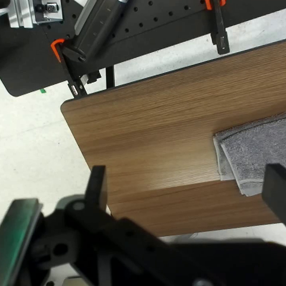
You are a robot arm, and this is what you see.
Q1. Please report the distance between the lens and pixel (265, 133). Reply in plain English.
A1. Pixel (265, 133) has a depth from the camera of 61.0 centimeters.

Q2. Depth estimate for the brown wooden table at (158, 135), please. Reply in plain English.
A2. Along the camera's viewing axis, the brown wooden table at (158, 135) is 66.6 centimeters out.

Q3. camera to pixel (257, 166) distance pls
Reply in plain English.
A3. Looking through the camera, pixel (257, 166) is about 65.8 centimeters away.

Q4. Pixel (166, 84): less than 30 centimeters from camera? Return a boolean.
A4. false

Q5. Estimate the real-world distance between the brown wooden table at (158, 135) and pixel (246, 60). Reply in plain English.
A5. The actual distance between the brown wooden table at (158, 135) and pixel (246, 60) is close to 23.9 centimeters.

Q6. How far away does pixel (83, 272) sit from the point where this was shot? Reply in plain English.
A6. Pixel (83, 272) is at a depth of 10.8 centimeters.

